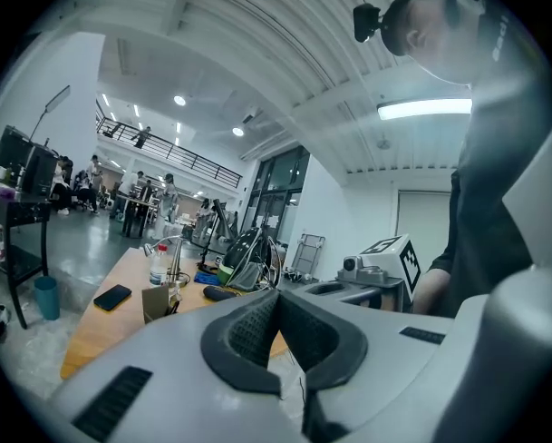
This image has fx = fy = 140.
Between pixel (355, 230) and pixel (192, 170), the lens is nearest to pixel (355, 230).
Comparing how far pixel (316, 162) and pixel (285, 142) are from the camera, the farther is pixel (285, 142).
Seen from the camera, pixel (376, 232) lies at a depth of 2.19 metres.
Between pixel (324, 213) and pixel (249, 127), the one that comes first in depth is pixel (324, 213).
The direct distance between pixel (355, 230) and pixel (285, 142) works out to 3.86 metres.
